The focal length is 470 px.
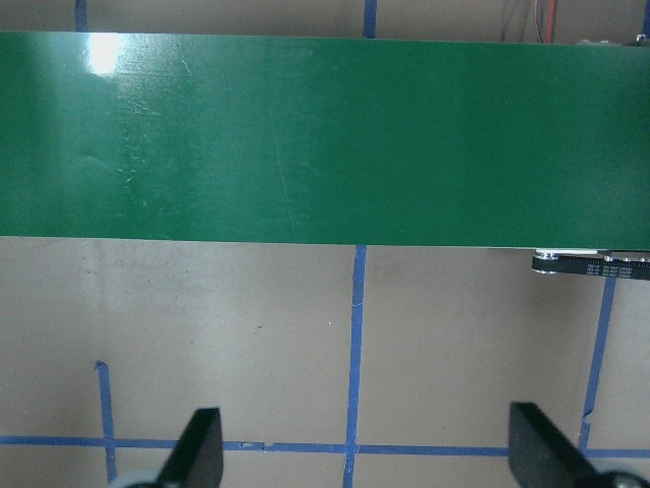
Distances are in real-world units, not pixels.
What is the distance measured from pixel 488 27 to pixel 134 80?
0.938ft

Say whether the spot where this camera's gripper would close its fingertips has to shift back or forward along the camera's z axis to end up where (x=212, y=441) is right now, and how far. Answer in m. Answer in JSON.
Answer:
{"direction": "back", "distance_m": 0.025}

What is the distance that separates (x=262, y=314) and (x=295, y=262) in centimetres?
6.0

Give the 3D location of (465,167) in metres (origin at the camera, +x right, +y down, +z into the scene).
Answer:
(0.099, -0.054, 0.347)

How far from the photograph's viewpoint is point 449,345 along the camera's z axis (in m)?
0.46

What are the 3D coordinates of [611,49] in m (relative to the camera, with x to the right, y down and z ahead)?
(0.198, -0.135, 0.329)

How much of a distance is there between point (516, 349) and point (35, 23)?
52.0 centimetres

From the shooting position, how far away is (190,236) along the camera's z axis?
14.07 inches

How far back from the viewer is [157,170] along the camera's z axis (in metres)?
0.35

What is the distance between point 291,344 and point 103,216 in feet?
0.67

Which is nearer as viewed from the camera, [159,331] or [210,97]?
[210,97]

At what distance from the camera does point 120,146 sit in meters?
0.34

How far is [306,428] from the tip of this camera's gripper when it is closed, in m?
0.34

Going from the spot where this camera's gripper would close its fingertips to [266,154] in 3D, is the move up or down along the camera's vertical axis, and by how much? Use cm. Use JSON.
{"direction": "up", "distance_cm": 12.4}

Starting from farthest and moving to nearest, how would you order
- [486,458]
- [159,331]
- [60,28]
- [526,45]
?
[486,458], [159,331], [60,28], [526,45]

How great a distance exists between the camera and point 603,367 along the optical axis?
461 millimetres

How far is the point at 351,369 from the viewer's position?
460 millimetres

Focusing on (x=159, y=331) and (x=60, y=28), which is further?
(x=159, y=331)

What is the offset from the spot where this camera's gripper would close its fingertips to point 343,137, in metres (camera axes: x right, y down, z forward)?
(-0.002, -0.135, 0.183)

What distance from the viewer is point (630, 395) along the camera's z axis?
0.47 meters

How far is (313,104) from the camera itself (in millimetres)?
338

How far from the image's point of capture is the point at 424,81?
0.33 metres

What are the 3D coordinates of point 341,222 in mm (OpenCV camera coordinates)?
(8, -14, 355)

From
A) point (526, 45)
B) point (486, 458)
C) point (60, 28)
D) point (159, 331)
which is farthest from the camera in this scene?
point (486, 458)

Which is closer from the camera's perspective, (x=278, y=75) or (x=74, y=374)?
(x=278, y=75)

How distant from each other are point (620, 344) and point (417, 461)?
231 millimetres

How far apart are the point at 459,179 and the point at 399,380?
0.714 feet
